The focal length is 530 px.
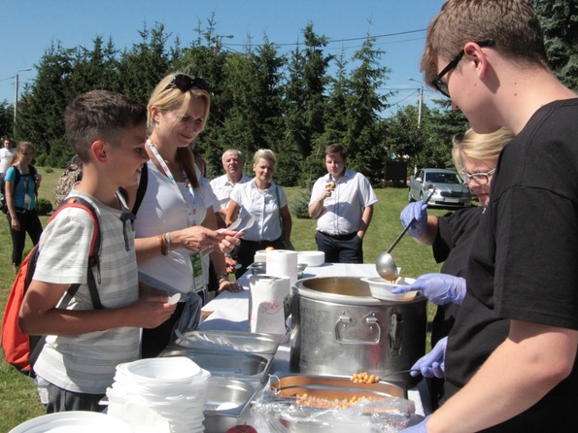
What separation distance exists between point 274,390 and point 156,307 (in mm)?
436

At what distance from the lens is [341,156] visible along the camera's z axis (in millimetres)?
5395

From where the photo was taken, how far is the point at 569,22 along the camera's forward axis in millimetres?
13030

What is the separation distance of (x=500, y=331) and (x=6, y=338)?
4.77 feet

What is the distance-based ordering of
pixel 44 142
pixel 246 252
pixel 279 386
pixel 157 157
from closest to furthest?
pixel 279 386
pixel 157 157
pixel 246 252
pixel 44 142

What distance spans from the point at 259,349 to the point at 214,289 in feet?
7.04

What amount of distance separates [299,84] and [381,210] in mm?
7811

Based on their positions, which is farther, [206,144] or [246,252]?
[206,144]

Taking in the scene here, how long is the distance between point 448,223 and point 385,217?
12.2m

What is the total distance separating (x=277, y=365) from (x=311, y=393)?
44 centimetres

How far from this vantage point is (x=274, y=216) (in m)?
5.04

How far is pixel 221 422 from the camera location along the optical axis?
50.9 inches

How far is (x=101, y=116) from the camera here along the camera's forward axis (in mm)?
1654

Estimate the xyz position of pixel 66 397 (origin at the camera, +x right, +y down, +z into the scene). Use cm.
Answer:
(-67, 54, 160)

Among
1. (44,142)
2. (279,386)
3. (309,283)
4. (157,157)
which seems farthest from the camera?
(44,142)

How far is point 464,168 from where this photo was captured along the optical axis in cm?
208

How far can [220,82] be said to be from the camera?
80.3 ft

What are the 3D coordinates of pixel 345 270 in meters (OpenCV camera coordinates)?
(0.41, 0.39, 3.83)

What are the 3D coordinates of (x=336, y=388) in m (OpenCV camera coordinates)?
(0.13, 0.48, 1.46)

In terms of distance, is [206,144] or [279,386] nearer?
[279,386]

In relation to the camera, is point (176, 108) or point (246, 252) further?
point (246, 252)

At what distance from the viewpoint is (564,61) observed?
533 inches

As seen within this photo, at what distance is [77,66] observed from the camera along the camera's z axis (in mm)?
30648
